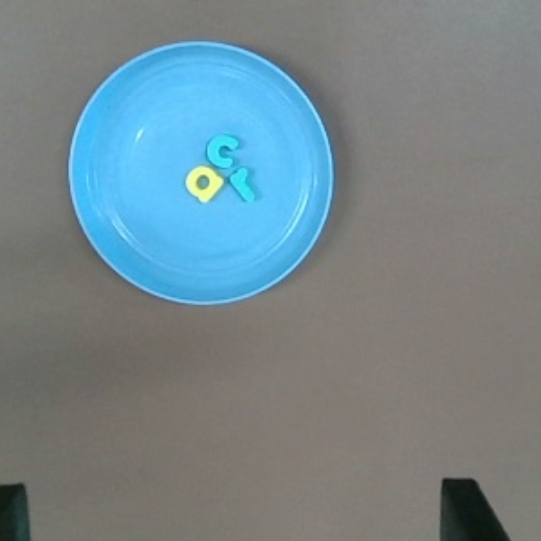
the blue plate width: 0.198 meters
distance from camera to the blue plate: 0.549 meters
